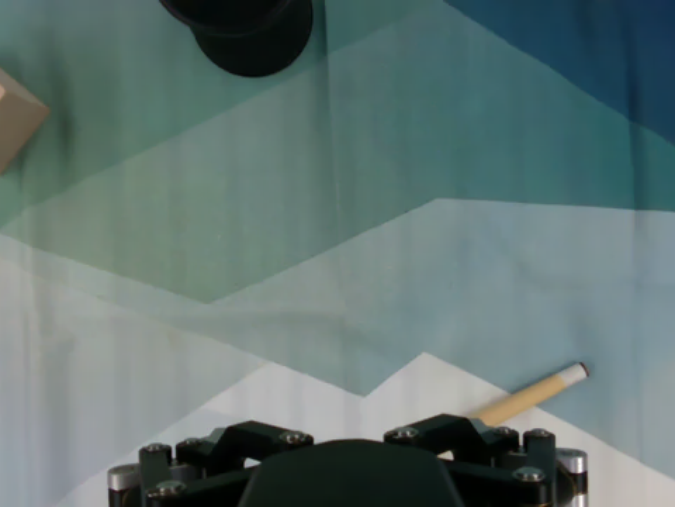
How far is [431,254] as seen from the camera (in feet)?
1.45

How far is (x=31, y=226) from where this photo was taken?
0.45 metres

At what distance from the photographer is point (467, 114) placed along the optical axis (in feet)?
1.45

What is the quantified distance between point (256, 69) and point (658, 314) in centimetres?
32.4

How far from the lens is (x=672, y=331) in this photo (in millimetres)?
440

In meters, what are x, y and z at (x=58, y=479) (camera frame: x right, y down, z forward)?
(-0.194, 0.157, 0.447)

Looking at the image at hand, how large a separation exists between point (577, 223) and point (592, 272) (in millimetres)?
36

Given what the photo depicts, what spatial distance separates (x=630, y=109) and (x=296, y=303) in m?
0.27

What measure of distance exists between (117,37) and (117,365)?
0.23 m

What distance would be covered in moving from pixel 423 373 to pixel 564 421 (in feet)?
0.34

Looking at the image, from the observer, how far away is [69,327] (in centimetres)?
44.6

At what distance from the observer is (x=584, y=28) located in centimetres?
44.0

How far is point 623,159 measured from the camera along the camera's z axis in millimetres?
440

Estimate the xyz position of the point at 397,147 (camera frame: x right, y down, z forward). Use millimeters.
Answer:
(42, -74, 443)

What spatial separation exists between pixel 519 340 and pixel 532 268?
0.05 meters

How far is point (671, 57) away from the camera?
0.44 m

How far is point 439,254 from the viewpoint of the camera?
0.44 metres

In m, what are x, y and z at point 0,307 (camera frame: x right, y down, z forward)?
(-0.233, 0.038, 0.447)
